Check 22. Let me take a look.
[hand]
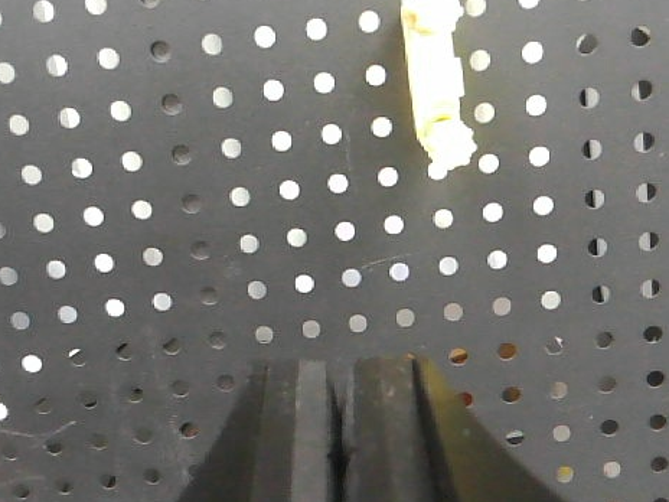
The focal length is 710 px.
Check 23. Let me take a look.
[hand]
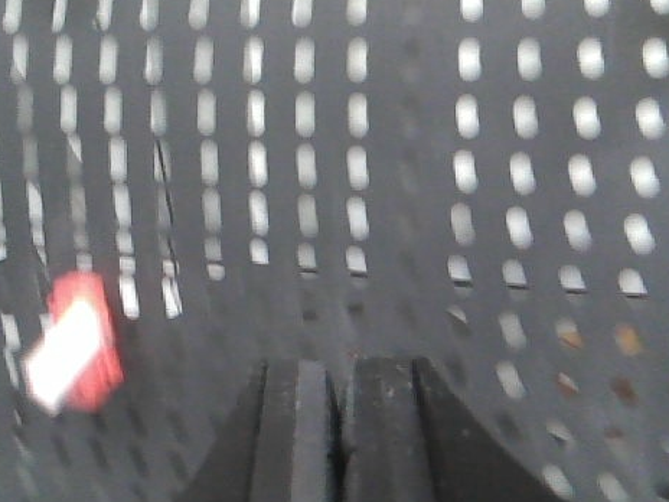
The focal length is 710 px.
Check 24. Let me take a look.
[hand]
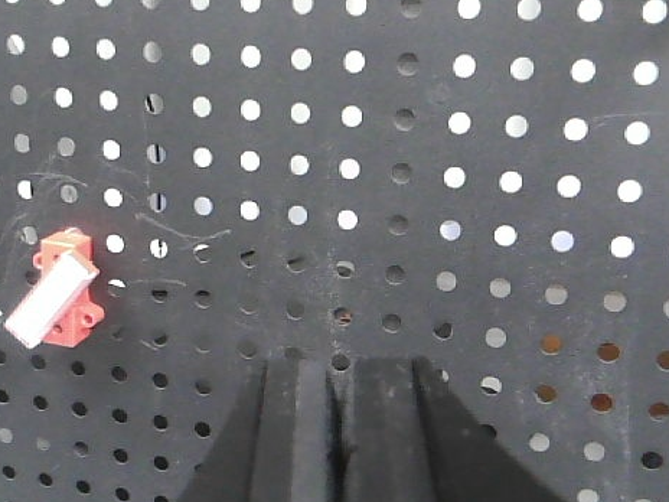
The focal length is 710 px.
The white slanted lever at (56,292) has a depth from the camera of 236 millimetres.
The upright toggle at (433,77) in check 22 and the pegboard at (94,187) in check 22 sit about 111 millimetres from each other.
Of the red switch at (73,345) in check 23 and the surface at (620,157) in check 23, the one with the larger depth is the red switch at (73,345) in check 23.
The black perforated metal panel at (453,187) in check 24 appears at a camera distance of 212 millimetres.
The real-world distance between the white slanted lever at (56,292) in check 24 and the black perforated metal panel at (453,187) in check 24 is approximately 132 millimetres.
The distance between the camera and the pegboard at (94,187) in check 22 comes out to 227 millimetres.
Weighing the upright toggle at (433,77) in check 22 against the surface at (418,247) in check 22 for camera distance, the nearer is the upright toggle at (433,77) in check 22.
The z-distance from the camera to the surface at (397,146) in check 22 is 222 millimetres.
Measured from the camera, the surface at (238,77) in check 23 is 215 millimetres away.
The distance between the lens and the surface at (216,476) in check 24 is 84 millimetres.
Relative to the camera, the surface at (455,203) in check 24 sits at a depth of 213 millimetres.
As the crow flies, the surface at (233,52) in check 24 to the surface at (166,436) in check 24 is 137 millimetres.
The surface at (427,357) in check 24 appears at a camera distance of 222 millimetres.
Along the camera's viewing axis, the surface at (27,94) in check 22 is 219 millimetres out.
